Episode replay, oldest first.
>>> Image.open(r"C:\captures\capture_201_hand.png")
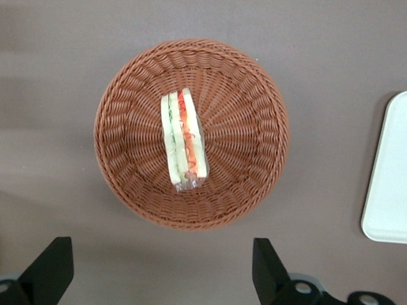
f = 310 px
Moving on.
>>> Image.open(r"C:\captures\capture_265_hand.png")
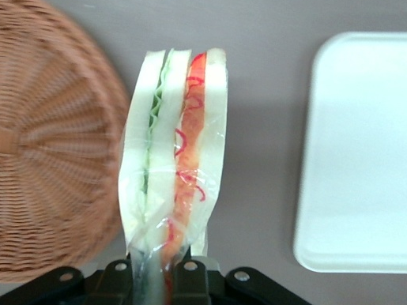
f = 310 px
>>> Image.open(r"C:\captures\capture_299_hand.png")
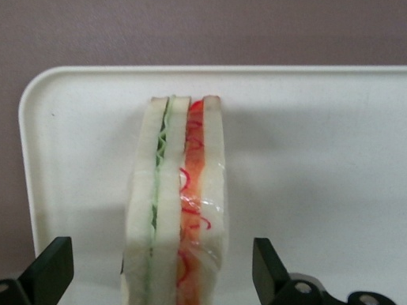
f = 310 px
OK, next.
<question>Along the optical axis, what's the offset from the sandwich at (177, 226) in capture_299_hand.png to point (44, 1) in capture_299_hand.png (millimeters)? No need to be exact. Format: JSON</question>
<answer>{"estimate_mm": 47}</answer>
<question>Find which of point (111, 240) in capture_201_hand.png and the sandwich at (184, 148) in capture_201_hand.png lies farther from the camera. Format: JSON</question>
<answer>{"estimate": "point (111, 240) in capture_201_hand.png"}</answer>
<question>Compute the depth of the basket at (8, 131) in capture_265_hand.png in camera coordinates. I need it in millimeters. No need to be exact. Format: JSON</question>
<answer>{"estimate_mm": 309}</answer>
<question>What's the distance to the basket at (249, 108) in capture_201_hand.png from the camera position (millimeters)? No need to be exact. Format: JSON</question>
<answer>{"estimate_mm": 500}</answer>
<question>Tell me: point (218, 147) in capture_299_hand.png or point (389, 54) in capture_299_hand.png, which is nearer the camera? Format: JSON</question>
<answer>{"estimate": "point (218, 147) in capture_299_hand.png"}</answer>
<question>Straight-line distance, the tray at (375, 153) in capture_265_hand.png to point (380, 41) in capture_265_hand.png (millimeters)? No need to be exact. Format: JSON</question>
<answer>{"estimate_mm": 115}</answer>
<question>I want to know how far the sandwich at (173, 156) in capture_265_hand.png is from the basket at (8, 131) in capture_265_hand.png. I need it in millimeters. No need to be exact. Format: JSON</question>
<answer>{"estimate_mm": 253}</answer>
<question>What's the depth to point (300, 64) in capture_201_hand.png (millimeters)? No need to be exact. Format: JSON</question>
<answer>{"estimate_mm": 498}</answer>
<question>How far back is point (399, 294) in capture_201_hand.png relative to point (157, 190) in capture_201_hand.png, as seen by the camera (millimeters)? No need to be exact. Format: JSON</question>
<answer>{"estimate_mm": 80}</answer>
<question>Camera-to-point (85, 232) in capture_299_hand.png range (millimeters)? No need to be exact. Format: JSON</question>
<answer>{"estimate_mm": 226}</answer>
